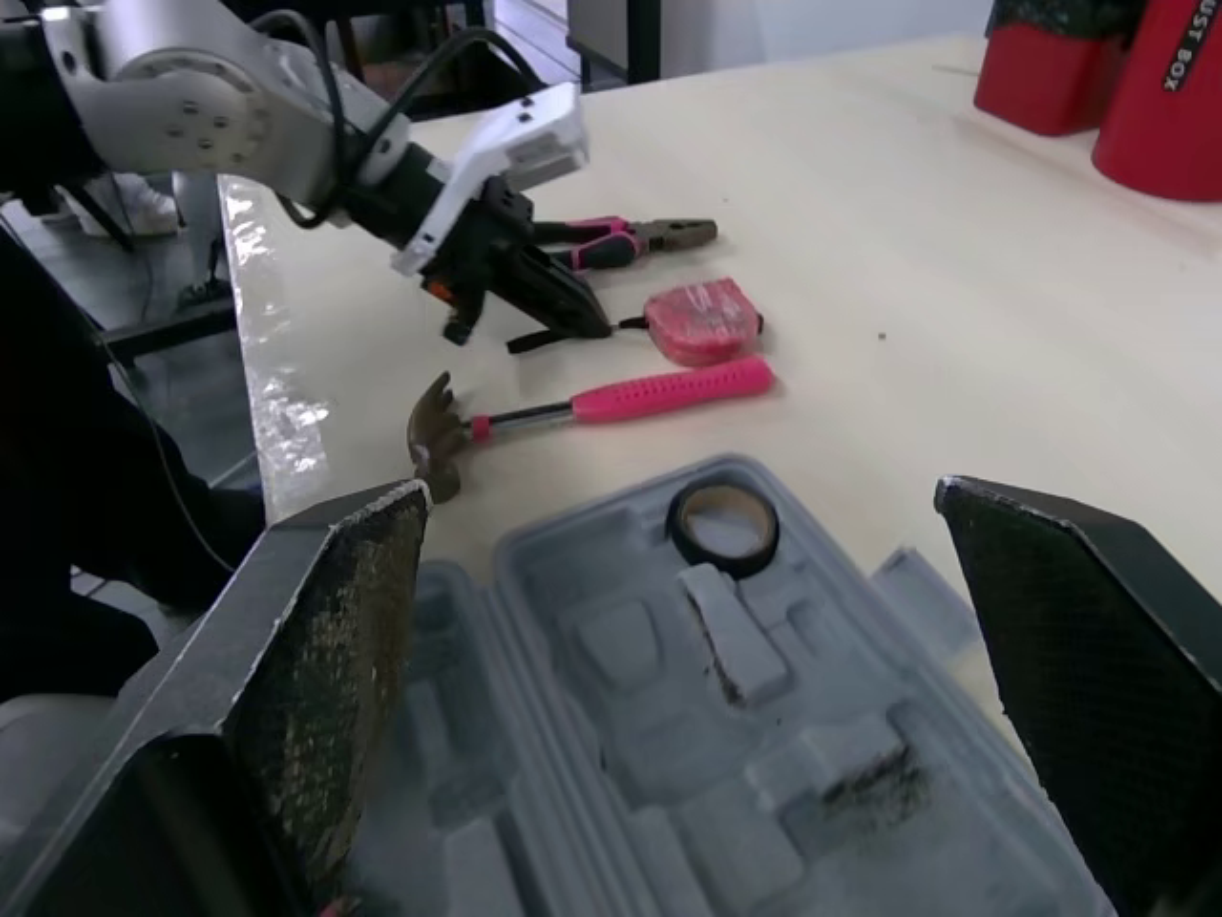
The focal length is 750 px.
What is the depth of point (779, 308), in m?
0.431
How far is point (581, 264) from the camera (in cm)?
44.9
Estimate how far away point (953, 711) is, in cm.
23.8
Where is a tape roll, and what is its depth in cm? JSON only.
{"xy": [722, 497], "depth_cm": 30.8}
